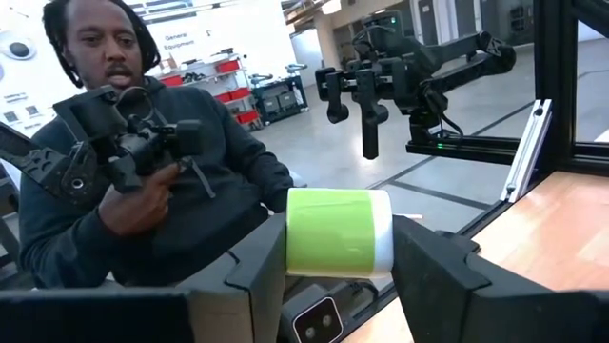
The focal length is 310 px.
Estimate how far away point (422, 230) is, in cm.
8.9
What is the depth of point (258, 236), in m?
0.085
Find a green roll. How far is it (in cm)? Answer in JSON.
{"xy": [339, 223], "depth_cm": 10.0}
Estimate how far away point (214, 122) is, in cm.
71.3
